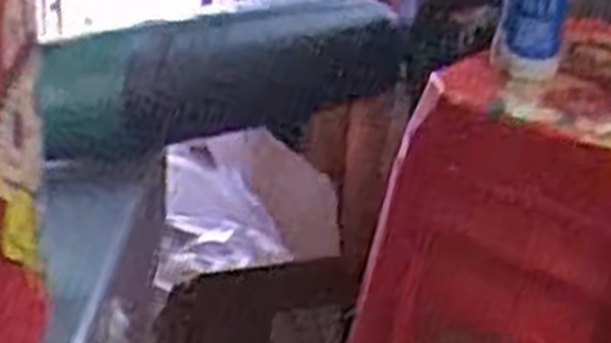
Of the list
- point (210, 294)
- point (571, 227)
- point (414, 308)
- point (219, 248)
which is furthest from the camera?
point (219, 248)

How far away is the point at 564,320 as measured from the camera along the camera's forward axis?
1.01 meters

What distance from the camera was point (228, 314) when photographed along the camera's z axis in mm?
1423

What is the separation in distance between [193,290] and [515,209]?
55.3 cm

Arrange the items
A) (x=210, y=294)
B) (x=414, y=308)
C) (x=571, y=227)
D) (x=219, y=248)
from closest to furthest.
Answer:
(x=571, y=227) < (x=414, y=308) < (x=210, y=294) < (x=219, y=248)

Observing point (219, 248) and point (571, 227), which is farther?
point (219, 248)

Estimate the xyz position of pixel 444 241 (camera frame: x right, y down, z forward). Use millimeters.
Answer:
(125, 63, 1075)

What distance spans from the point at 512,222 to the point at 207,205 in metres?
0.76

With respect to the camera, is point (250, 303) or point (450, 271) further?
point (250, 303)

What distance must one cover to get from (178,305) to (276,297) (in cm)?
11.9

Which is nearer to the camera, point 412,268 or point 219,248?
point 412,268

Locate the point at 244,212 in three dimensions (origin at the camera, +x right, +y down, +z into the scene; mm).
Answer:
(-87, 57, 1662)

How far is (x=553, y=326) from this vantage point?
101.3 centimetres

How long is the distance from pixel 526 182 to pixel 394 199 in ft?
0.59

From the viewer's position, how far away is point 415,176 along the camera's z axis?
1.09 m

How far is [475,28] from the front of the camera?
1485 mm

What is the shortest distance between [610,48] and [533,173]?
0.22m

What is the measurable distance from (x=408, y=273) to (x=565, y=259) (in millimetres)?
193

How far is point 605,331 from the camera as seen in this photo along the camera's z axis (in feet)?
3.28

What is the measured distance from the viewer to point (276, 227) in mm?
1634

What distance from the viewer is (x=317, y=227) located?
1624 mm

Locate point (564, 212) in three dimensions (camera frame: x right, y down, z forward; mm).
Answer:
(209, 33, 978)

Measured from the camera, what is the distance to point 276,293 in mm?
1429
